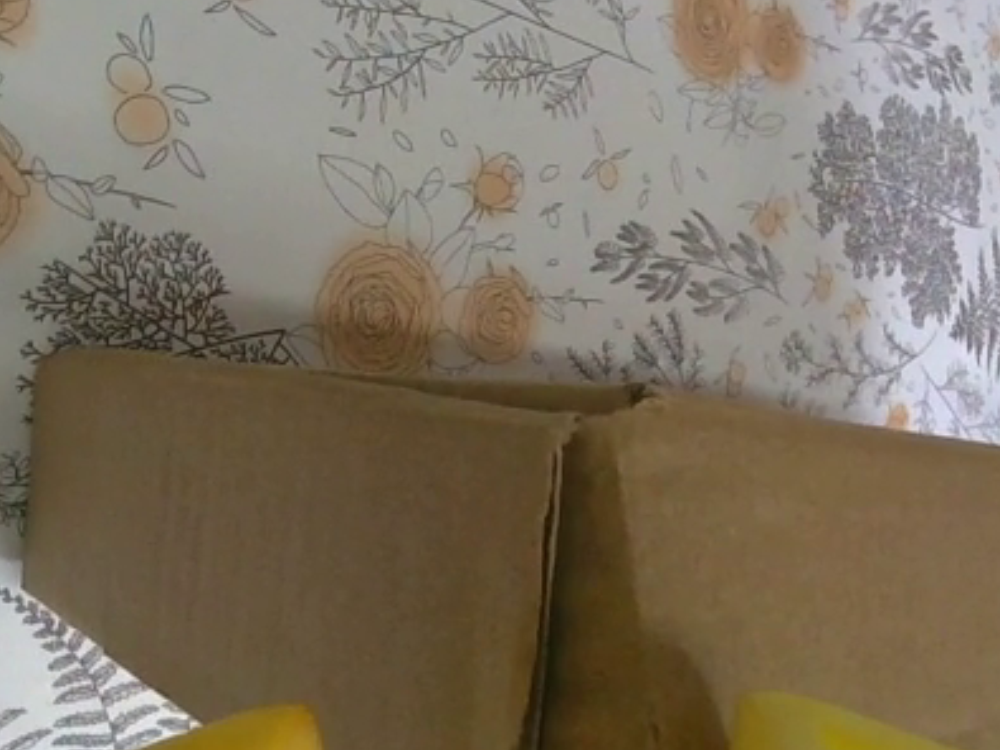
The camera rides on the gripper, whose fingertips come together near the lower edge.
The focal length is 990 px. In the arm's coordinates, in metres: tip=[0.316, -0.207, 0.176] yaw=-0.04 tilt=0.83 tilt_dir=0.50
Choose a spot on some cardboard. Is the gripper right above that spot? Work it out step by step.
Cardboard: at (520, 589)
Going straight down, the gripper lands at: (429, 703)
Gap right in the picture ~ 0.003 m
Gap up in the picture ~ 0.014 m
Picture right, in the arm's axes = (cos(yaw), sin(yaw)) = (cos(-0.04), sin(-0.04)) = (0.999, -0.040)
Picture up, in the arm's axes = (-sin(yaw), cos(yaw)) = (0.040, 0.999)
Move = gap right * picture right + gap up * picture up = 0.003 * (0.999, -0.040) + 0.014 * (0.040, 0.999) = (0.004, 0.014) m
Goal = tip + move = (0.316, -0.207) + (0.004, 0.014) = (0.320, -0.193) m
Length of the move = sqrt(0.004**2 + 0.014**2) = 0.015 m
Lined up (within 0.02 m)? 0.015 < 0.02, so yes
